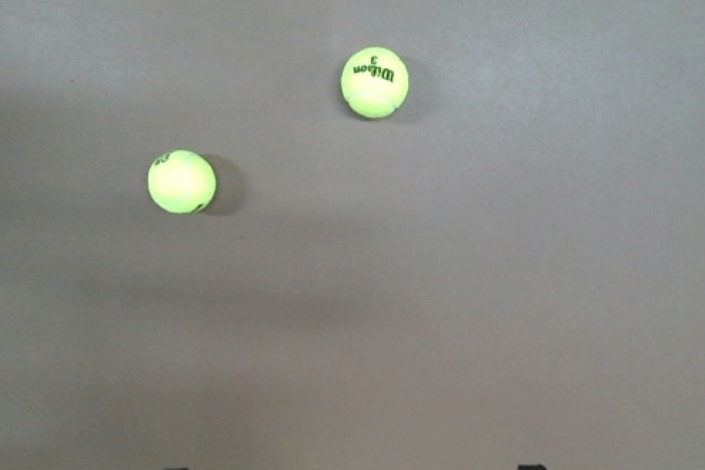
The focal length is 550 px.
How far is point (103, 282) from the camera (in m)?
0.66
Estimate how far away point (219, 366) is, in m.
0.68
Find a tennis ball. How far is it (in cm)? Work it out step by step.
Location: (374, 79)
Endpoints: (374, 47), (374, 117)
Span in the image = 117 - 47 = 70 px
Real span ≈ 6.6 cm
Depth = focal length * real span / span in the image = 550 * 6.6 / 70 = 51.9 cm
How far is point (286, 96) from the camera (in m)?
0.60
